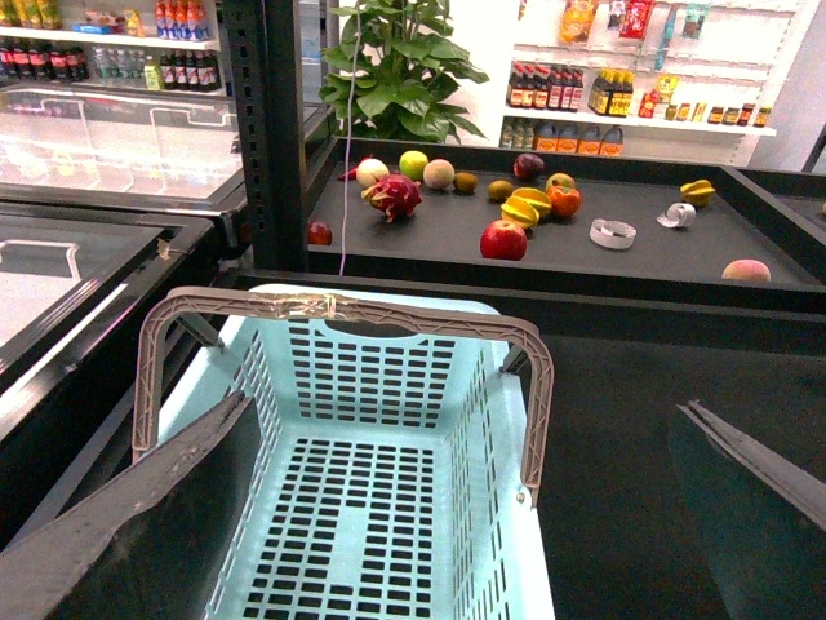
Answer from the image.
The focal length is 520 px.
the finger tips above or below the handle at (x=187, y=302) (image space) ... below
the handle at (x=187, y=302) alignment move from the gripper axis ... left 6.5 inches; down 4.0 inches
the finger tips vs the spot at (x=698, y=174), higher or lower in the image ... lower
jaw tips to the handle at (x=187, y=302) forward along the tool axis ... 9.2 inches
